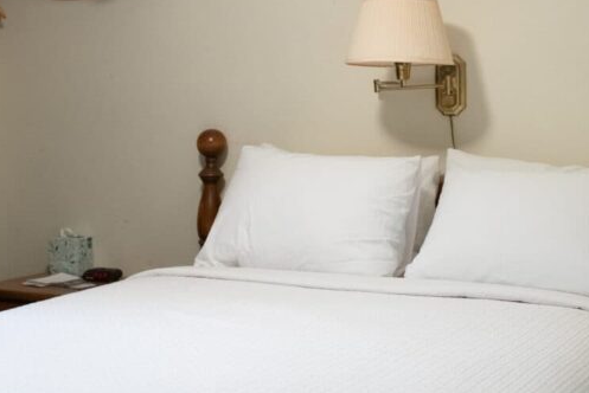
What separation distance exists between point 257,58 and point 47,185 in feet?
3.21

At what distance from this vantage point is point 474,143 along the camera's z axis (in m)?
3.36

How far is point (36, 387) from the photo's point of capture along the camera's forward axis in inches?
76.0

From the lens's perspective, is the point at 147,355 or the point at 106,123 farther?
the point at 106,123

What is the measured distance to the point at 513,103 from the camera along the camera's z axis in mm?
3289

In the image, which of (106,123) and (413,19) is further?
(106,123)

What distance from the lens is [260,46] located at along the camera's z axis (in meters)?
3.68

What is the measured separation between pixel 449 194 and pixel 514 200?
22 cm

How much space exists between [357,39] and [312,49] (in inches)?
15.7

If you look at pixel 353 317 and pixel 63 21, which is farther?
pixel 63 21

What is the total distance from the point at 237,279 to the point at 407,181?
56 centimetres

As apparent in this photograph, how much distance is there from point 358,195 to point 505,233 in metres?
0.46

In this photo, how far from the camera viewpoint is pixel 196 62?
3.80m

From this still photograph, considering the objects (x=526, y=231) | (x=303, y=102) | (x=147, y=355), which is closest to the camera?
(x=147, y=355)

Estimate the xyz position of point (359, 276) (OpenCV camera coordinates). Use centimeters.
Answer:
(18, 22, 305)

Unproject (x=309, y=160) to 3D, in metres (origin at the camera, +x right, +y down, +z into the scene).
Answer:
(0.05, -0.11, 3.30)

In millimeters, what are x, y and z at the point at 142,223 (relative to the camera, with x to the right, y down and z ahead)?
(-529, 94, 3947)

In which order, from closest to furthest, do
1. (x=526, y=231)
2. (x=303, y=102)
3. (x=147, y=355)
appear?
1. (x=147, y=355)
2. (x=526, y=231)
3. (x=303, y=102)

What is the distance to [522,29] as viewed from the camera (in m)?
3.27

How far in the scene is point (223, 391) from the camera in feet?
6.18

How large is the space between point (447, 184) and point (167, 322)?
1.02 m

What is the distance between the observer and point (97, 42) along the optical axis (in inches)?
156

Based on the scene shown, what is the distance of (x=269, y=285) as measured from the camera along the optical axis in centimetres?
299
